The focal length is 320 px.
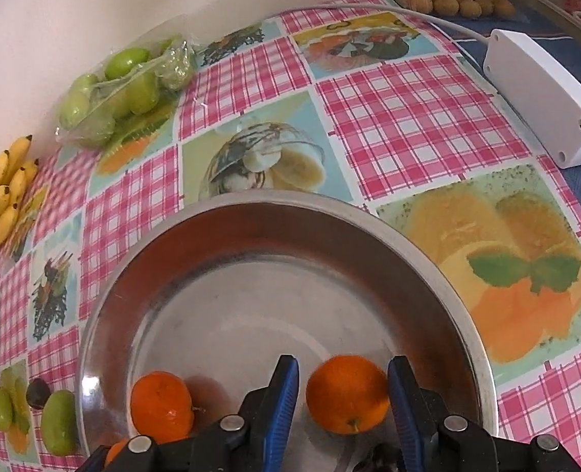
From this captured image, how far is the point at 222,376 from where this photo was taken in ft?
0.521

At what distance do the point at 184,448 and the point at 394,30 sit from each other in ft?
1.127

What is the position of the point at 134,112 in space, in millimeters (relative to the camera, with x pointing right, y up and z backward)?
(-175, 140, -298)

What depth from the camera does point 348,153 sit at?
19.6cm

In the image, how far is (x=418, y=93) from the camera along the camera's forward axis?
0.203 m

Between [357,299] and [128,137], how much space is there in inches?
11.45

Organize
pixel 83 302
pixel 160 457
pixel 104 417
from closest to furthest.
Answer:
pixel 160 457 → pixel 104 417 → pixel 83 302

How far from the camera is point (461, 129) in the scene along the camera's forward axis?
0.180m

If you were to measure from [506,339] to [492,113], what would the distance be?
0.515 ft

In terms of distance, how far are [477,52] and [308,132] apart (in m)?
0.177

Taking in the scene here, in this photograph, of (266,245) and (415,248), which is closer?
(415,248)

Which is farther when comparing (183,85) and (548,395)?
(183,85)

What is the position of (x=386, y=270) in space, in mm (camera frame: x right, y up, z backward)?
(43, -15, -134)

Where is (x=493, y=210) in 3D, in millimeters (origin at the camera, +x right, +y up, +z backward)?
(113, 18, -150)

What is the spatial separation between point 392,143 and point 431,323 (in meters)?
0.121

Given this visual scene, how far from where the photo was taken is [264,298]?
0.169 m

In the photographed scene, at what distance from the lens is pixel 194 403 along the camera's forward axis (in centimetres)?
15.6

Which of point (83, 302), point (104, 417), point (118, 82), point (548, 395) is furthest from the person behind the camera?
point (118, 82)

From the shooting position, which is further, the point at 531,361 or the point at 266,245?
the point at 266,245

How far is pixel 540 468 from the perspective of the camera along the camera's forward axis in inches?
1.54

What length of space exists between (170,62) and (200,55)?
89mm

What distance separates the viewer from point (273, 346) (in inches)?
6.18

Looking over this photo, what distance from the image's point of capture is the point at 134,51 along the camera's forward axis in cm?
28.5
